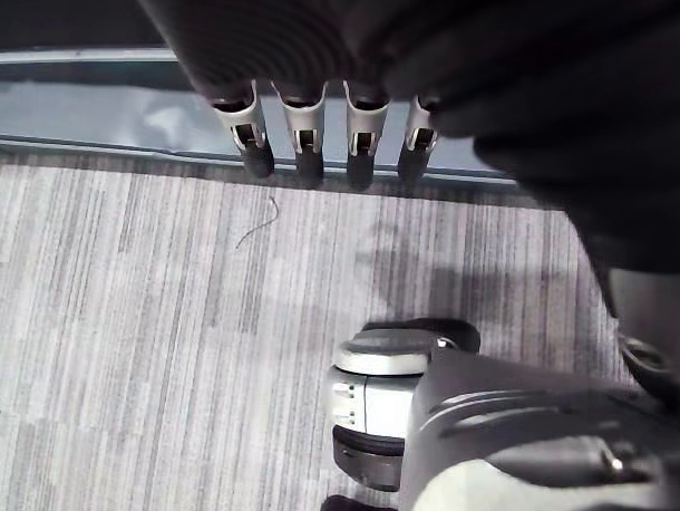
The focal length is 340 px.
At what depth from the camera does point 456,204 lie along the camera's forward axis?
21.52 inches

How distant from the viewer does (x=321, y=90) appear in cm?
12.0

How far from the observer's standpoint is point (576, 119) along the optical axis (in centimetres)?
7.9

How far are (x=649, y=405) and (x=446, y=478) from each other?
78 mm

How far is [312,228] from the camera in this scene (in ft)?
1.895

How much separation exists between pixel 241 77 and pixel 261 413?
0.559 metres

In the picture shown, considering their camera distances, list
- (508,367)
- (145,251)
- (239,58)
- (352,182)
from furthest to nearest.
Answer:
(145,251)
(508,367)
(352,182)
(239,58)

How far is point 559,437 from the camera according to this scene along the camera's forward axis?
0.116 metres

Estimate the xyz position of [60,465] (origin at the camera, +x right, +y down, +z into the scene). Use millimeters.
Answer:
(-480, 361, 576)

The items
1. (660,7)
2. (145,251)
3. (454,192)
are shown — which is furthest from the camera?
(145,251)

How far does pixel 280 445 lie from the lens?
1.755ft

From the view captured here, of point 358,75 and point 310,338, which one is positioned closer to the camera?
point 358,75

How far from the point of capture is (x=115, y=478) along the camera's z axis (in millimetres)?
561

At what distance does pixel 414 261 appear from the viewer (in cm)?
54.4

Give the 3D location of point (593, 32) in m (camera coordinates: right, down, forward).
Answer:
(0.048, -0.042, 0.063)

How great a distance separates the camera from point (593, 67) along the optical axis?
7.0 cm

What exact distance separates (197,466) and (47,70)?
0.661m

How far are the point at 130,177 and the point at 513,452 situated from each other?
719mm

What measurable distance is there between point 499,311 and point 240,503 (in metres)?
0.510

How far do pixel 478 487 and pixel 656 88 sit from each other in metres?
0.124

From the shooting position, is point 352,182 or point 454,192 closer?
point 352,182

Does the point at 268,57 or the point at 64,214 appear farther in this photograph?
the point at 64,214

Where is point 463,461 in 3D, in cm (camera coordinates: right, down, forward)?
(4.7, 7.8, 12.5)
